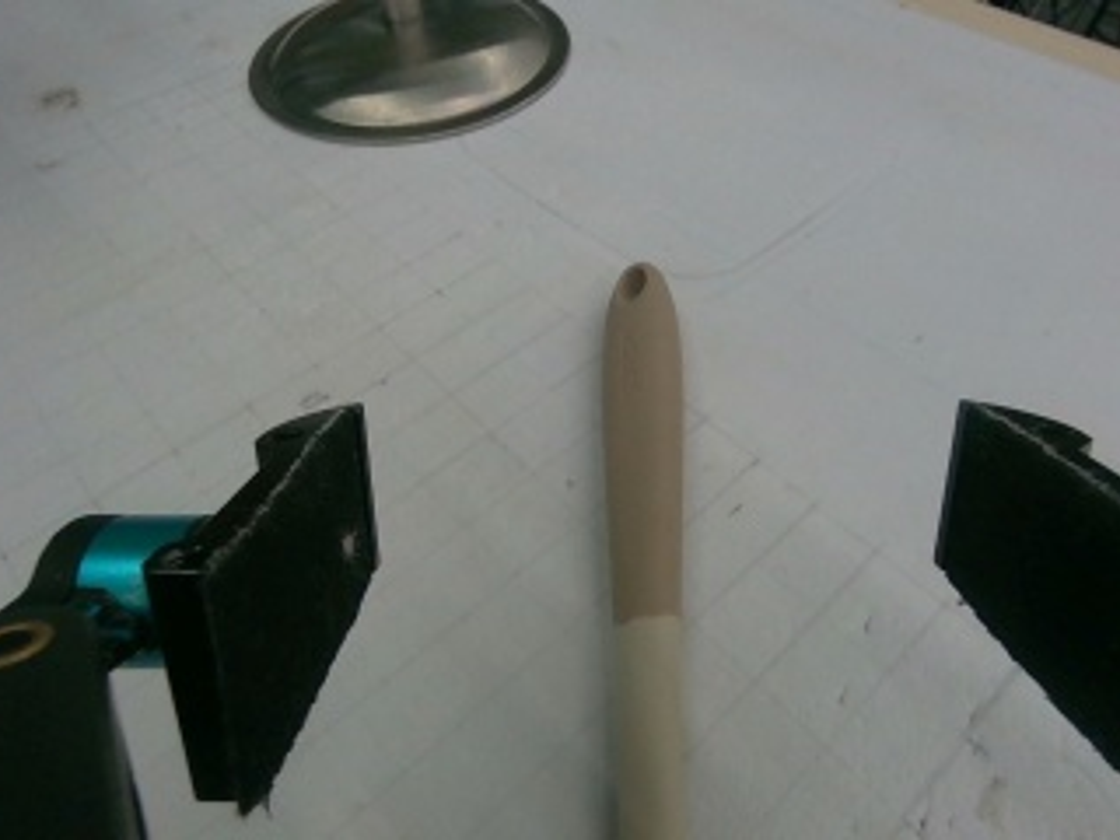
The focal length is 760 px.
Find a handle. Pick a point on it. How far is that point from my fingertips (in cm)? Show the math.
Where the fingertips would meet: at (637, 463), depth: about 11.2 cm
Handle: at (642, 341), depth: about 22.0 cm
Forward = object depth - fingertip depth = 22.0 - 11.2 = 10.8 cm
Right of the fingertips: about 1.0 cm
Down from the fingertips: about -2.9 cm
Distance = sqrt(forward^2 + right^2 + down^2) = sqrt(10.8^2 + 1.0^2 + (-2.9)^2) = 11.2 cm
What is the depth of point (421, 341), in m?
0.24
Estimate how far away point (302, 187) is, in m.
0.30
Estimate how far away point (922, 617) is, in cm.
18.2
